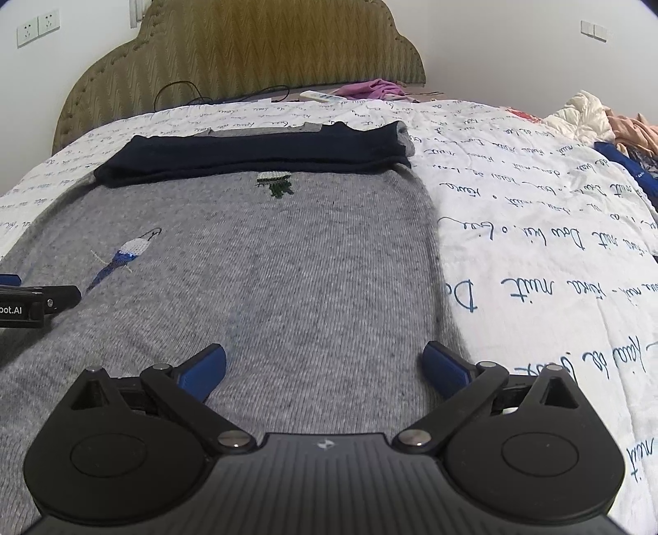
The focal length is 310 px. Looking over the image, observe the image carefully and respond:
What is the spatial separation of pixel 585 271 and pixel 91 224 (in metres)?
0.441

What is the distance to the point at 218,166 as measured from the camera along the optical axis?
1.020 ft

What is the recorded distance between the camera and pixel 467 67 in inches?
58.74

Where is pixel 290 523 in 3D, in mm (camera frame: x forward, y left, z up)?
(35, 5, -38)

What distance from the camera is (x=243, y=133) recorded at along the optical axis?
16.85 inches

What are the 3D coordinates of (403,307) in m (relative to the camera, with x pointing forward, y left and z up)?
(0.159, -0.041, -0.017)

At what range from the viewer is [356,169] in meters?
0.297

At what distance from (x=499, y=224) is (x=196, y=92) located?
114.1 centimetres

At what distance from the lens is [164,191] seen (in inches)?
10.96

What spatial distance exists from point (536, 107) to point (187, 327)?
6.709 ft

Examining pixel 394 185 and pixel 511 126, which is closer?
pixel 394 185

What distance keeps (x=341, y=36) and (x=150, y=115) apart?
1078 millimetres

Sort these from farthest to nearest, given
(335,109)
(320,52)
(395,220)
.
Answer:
(320,52) → (335,109) → (395,220)

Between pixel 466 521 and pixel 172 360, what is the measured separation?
5.26 inches

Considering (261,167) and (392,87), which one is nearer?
(261,167)

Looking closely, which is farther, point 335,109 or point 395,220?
point 335,109

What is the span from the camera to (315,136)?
1.182ft

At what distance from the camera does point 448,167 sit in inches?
12.62

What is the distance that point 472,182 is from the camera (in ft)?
0.952

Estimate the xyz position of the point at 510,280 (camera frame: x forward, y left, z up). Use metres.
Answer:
(0.174, -0.120, -0.003)

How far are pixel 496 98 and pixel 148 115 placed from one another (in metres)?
1.886

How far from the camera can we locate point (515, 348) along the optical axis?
133 millimetres

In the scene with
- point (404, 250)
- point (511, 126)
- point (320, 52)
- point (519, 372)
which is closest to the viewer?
point (519, 372)
